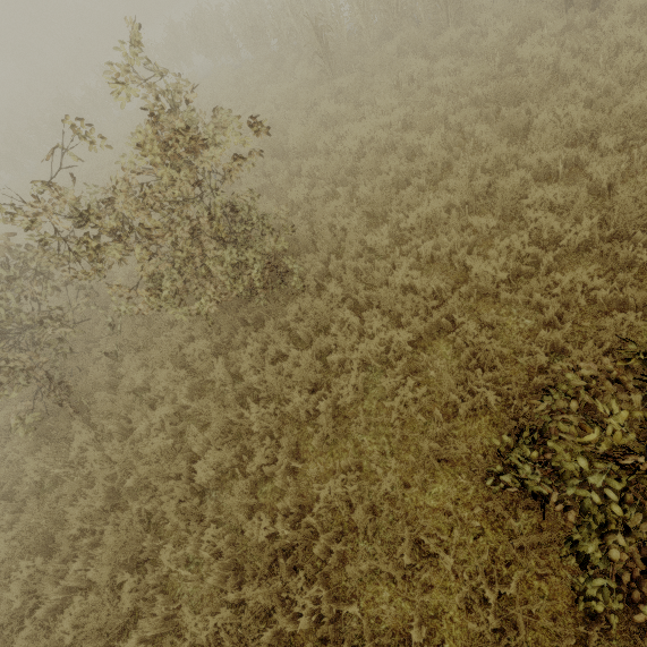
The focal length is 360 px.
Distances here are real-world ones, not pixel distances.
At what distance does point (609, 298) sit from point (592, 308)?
0.79 feet

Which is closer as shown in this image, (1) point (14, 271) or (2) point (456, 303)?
(2) point (456, 303)

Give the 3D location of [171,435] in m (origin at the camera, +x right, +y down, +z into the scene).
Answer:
(-2.68, 1.99, 6.47)

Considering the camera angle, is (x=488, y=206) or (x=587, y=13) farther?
(x=587, y=13)

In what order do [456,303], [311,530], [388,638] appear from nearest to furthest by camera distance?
[388,638]
[311,530]
[456,303]

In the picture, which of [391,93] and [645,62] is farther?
[391,93]

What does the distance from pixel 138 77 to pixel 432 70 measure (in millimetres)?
8299

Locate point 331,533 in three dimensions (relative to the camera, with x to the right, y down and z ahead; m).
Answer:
(0.11, 2.65, 4.51)

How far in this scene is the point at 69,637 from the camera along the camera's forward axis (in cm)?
491

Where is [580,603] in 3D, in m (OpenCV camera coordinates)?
(2.37, 2.58, 3.19)

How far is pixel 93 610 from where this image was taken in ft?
17.0

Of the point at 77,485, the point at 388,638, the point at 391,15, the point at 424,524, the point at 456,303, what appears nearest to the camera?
the point at 388,638

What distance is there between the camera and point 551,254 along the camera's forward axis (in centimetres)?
531

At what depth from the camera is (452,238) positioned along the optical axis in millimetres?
6327

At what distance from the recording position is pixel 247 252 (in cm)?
609

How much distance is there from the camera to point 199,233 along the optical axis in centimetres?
635

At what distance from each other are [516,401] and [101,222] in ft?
19.0

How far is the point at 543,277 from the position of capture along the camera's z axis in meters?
5.05

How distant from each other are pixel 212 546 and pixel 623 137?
30.3 ft

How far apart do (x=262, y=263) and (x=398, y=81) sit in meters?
7.96

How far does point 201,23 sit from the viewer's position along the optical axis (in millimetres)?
17296

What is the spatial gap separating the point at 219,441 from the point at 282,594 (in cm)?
242
